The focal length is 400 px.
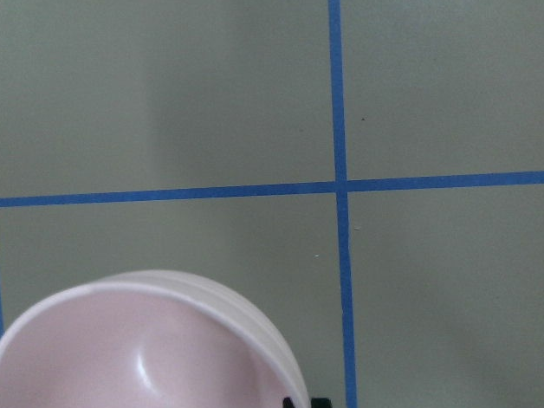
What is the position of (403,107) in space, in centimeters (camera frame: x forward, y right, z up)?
(33.8, 11.1, 8.1)

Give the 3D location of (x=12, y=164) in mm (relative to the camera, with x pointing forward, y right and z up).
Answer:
(435, -284, 44)

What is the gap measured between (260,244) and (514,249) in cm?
21.5

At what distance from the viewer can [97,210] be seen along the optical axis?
0.415 m

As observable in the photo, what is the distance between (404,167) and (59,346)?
0.923ft

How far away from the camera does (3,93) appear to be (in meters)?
0.431

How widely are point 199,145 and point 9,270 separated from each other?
0.270 meters

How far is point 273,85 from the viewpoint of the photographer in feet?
1.187

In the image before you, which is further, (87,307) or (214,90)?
(214,90)

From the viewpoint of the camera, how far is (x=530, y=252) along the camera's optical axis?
323 millimetres

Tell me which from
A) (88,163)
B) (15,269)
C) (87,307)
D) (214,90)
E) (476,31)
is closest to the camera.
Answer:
(87,307)

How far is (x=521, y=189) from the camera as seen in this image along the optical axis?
1.055 ft

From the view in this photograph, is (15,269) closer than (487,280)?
No

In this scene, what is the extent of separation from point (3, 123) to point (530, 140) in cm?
51.3

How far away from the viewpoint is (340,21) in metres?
0.344

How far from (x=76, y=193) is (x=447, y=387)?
0.402 metres

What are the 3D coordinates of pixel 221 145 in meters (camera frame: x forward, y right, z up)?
(0.378, -0.048, 0.055)

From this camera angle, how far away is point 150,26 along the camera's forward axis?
1.265ft

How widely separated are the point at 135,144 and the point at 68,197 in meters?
0.098

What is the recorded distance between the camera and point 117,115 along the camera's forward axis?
40.1 centimetres

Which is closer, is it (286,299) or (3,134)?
(286,299)

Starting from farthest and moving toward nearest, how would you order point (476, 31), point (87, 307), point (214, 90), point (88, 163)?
point (88, 163)
point (214, 90)
point (476, 31)
point (87, 307)

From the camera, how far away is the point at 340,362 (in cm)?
36.6
